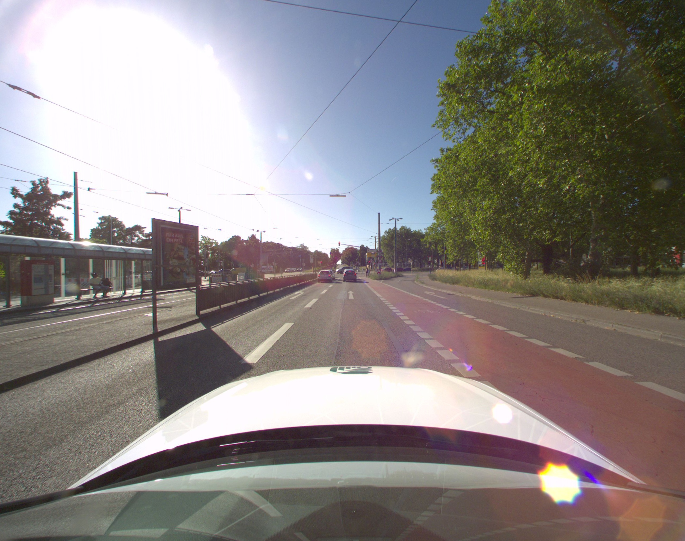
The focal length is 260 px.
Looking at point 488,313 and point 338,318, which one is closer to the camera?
point 338,318

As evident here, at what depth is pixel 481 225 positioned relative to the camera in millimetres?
17444

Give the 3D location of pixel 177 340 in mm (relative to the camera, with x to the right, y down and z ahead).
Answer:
(-3871, 1604, 5853)

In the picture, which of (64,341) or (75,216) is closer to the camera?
(64,341)

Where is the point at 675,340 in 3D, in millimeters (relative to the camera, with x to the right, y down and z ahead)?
(6739, 1451, 5257)

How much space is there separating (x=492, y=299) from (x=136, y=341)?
1321 centimetres

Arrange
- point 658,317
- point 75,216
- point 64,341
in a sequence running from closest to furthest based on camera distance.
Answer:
point 64,341 < point 658,317 < point 75,216

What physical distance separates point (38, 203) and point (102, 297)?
735 inches

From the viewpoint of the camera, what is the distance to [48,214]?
23.6m

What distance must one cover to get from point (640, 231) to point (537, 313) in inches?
660

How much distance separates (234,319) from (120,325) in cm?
280

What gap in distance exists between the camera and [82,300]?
13.3 meters

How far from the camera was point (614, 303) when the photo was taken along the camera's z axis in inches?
337

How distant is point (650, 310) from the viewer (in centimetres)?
757

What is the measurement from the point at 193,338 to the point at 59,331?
13.0ft

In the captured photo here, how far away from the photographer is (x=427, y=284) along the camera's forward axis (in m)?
24.8

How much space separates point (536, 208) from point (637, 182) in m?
4.52

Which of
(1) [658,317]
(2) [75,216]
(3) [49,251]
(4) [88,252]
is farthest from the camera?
(2) [75,216]

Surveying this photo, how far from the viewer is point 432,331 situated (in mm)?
6291

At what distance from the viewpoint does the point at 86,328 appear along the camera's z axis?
21.0 feet

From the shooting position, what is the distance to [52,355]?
4468 mm

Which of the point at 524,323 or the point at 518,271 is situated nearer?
the point at 524,323

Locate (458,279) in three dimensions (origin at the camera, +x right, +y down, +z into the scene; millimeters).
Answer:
(9667, 921, 22293)
